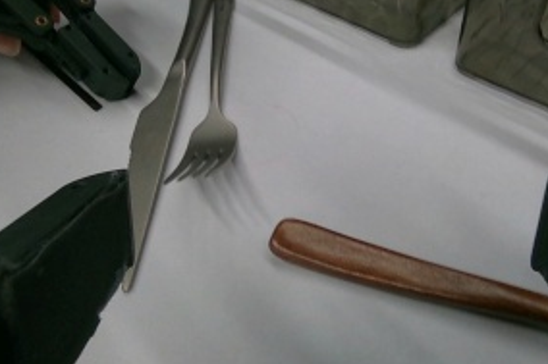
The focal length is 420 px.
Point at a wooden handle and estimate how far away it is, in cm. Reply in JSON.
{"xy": [421, 276], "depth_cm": 13.8}
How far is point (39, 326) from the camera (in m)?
0.058
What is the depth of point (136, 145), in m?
0.199
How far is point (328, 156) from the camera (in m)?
0.183
